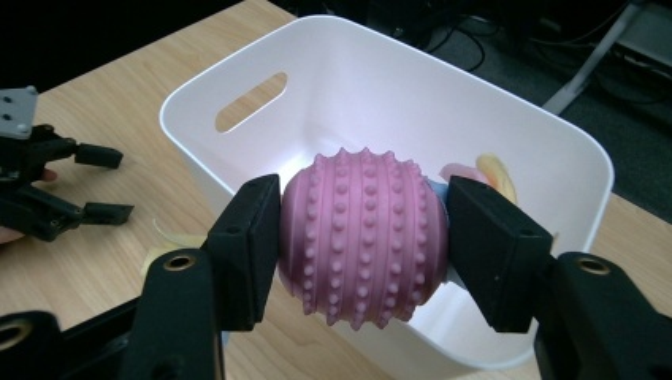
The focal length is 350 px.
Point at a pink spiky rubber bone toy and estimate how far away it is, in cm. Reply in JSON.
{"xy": [362, 265], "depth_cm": 9.3}
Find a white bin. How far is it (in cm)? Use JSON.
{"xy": [371, 95], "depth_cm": 32.7}
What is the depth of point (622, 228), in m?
0.36
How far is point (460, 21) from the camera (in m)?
1.78
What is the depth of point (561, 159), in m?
0.24
